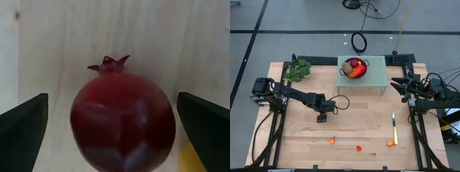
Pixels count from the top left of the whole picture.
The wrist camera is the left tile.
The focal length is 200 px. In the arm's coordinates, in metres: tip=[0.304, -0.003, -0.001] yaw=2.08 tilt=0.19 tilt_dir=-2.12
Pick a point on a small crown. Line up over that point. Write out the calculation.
Small crown: at (109, 66)
Spot straight below the gripper: (112, 99)
Error right in the image ~ -0.002 m
Error up in the image ~ 0.019 m
Image right, in the arm's axes = (cos(yaw), sin(yaw)) = (cos(2.08), sin(2.08)) = (-0.487, 0.873)
Image up, in the arm's axes = (-sin(yaw), cos(yaw)) = (-0.873, -0.487)
Move = error right * image right + error up * image up = -0.002 * (-0.487, 0.873) + 0.019 * (-0.873, -0.487) = (-0.016, -0.011) m
Goal = tip + move = (0.304, -0.003) + (-0.016, -0.011) = (0.288, -0.014) m
Length of the move = sqrt((-0.016)**2 + (-0.011)**2) = 0.019 m
Lined up before the move (within 0.02 m)? 0.019 < 0.02, so yes
